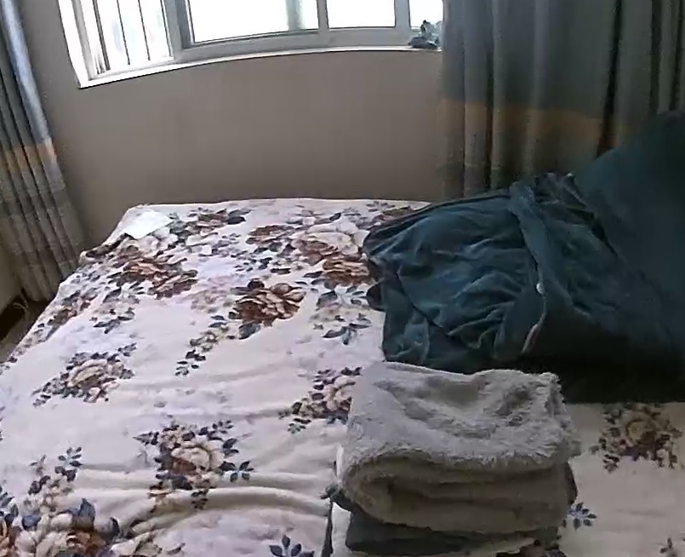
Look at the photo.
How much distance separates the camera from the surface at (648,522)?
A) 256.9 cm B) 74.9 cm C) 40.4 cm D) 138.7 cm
B) 74.9 cm
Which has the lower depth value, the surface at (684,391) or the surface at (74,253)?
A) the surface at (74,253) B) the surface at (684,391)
B) the surface at (684,391)
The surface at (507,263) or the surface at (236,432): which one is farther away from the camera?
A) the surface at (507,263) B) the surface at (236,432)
A) the surface at (507,263)
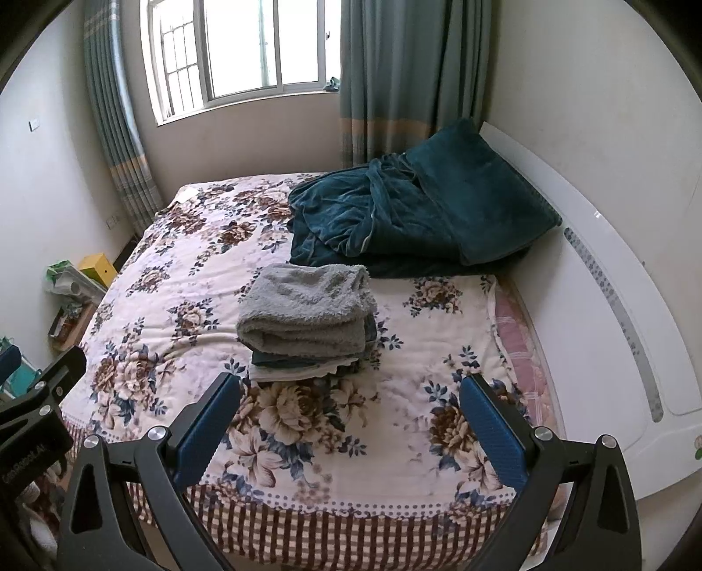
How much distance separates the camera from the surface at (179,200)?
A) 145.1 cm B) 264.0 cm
A) 145.1 cm
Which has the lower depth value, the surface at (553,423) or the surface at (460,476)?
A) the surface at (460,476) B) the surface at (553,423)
A) the surface at (460,476)
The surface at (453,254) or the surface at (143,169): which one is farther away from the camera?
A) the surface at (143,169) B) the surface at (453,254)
A) the surface at (143,169)
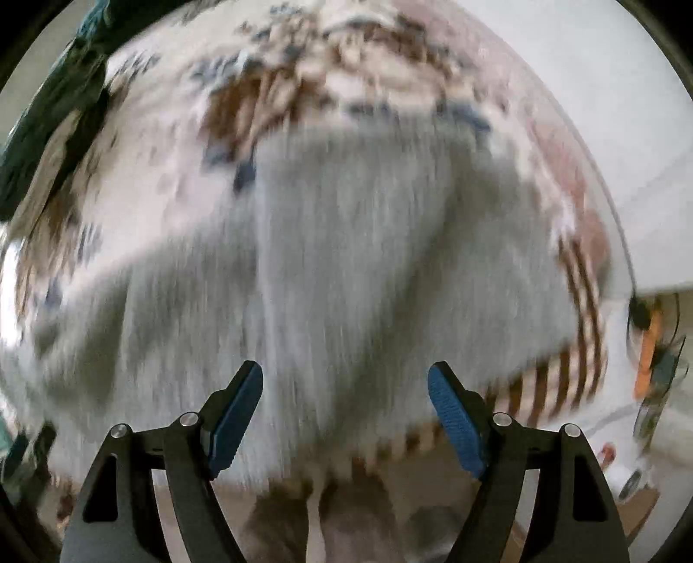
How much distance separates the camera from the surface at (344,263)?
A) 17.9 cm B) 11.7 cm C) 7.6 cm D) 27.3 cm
A) 17.9 cm
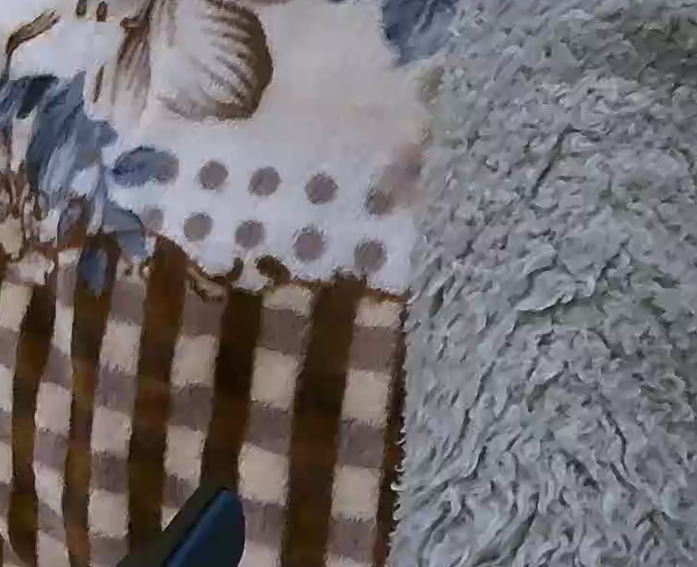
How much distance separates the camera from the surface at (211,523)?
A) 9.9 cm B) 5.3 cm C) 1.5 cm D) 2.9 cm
A) 9.9 cm
